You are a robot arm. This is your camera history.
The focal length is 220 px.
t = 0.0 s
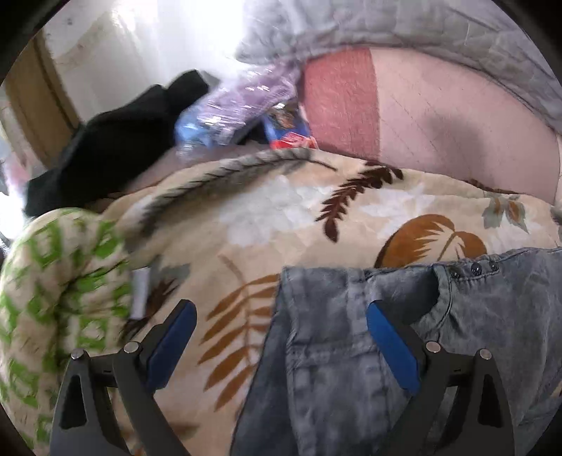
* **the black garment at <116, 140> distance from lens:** 256 mm.
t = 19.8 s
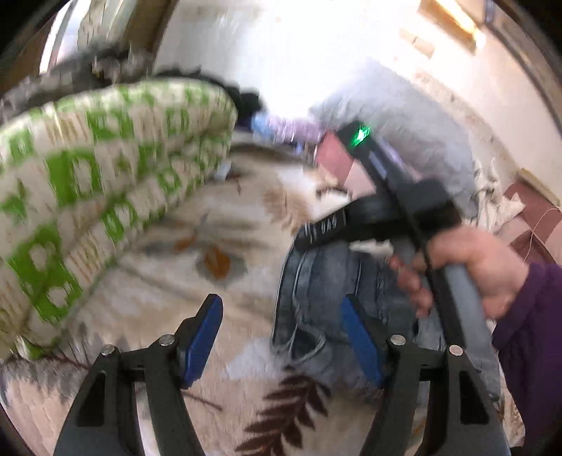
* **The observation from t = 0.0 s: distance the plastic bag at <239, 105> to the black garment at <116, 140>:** 222 mm.
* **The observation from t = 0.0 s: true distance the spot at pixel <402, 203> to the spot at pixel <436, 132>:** 118 mm.
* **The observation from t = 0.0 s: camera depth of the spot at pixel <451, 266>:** 153 mm.
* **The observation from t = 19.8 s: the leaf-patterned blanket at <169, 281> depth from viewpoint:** 178 mm.
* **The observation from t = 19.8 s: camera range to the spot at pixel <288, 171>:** 488 mm.
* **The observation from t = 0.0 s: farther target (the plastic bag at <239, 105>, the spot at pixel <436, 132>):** The plastic bag at <239, 105>.
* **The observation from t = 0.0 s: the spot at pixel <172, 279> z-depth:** 206 mm.
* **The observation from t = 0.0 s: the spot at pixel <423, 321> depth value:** 120 mm.
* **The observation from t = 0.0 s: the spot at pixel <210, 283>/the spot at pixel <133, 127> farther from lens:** The spot at pixel <133, 127>.
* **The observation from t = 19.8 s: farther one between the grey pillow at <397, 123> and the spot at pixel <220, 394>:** The grey pillow at <397, 123>.
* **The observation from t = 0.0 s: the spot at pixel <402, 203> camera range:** 221 mm.
